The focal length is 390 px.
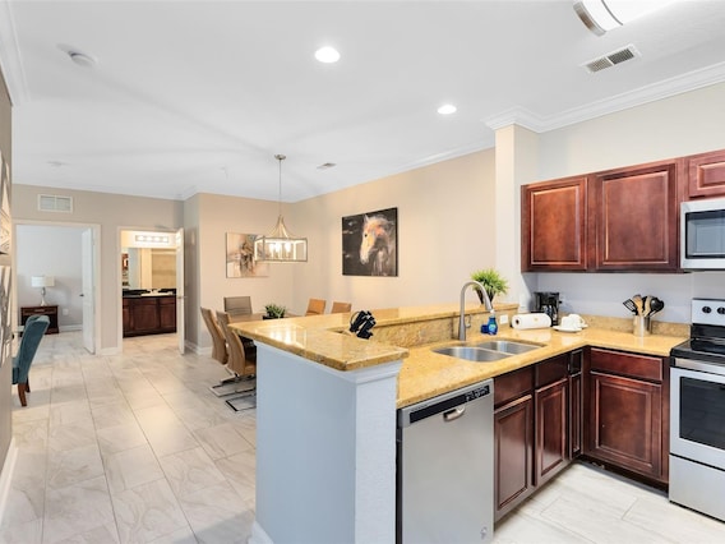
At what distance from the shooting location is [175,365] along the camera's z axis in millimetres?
5976

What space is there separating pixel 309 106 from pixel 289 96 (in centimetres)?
23

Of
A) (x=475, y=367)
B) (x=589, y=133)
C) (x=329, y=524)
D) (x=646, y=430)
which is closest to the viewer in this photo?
(x=329, y=524)

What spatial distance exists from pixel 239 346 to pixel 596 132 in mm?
3894

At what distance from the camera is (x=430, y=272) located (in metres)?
4.70

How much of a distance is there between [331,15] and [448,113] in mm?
1550

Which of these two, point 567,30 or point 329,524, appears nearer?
point 329,524

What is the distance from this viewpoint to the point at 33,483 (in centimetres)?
278

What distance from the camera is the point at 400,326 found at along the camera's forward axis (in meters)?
2.50

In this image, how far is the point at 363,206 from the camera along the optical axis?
19.0ft

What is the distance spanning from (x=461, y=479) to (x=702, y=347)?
1.83 meters

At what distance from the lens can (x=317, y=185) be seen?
20.6 ft

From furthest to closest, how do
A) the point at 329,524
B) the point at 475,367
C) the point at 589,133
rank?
the point at 589,133, the point at 475,367, the point at 329,524

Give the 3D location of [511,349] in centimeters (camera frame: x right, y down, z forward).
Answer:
(109, 56, 278)

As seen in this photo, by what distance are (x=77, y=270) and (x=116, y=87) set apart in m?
8.05

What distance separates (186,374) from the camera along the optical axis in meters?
5.46

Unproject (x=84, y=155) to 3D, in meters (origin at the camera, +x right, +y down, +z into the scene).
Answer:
(-3.29, -1.39, 4.74)

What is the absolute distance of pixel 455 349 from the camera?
260 centimetres

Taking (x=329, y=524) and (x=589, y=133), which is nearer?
(x=329, y=524)

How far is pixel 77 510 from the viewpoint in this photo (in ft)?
8.08

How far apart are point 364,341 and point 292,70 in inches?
80.1

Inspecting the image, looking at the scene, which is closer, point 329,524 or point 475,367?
point 329,524

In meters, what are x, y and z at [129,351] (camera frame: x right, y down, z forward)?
(-4.09, 1.40, 6.99)
